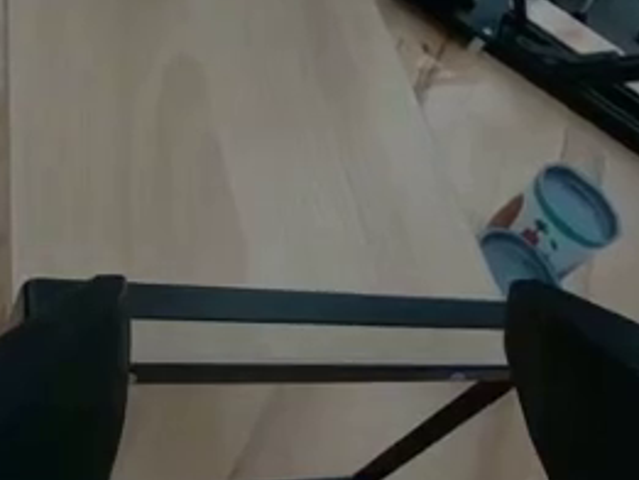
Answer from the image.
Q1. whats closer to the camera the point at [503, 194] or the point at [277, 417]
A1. The point at [277, 417]

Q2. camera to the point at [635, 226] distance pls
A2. 710 mm

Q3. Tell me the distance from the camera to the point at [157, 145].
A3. 293 mm

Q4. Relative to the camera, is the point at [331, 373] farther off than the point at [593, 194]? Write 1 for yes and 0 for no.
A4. 0

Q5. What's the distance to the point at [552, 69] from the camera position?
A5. 765 mm

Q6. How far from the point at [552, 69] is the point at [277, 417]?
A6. 489 mm

